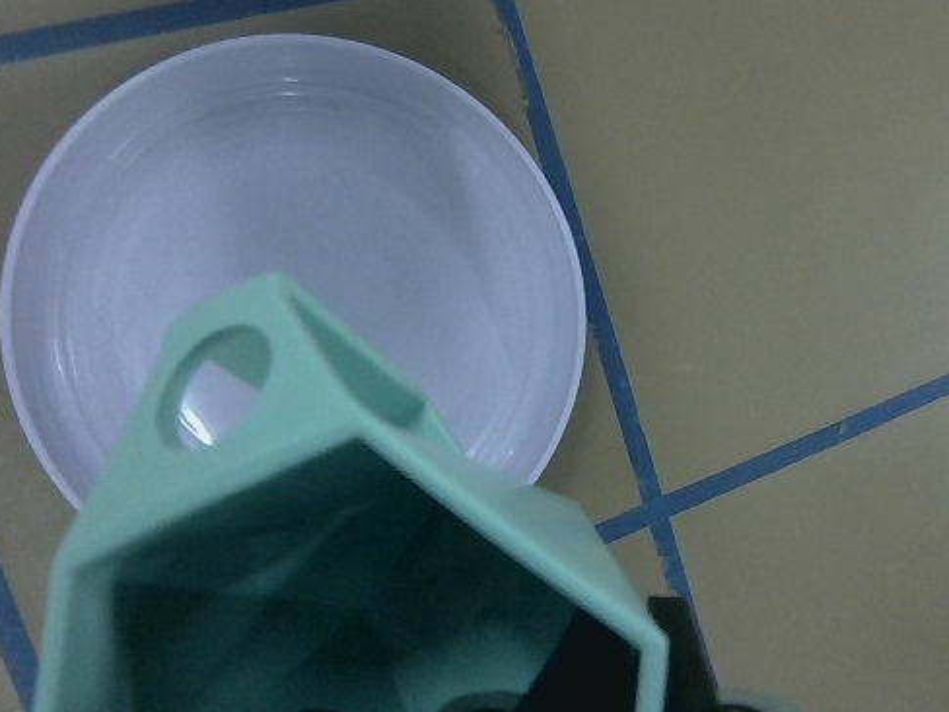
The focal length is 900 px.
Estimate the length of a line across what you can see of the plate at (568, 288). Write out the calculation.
Real size ≈ 19.4 cm
Opposite edges: (0, 281), (575, 247)
Apparent size = √((575 − 0)² + (281 − 247)²) = 576 px
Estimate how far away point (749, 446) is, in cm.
40.7
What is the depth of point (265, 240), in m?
0.331
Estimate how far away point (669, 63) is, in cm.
39.1
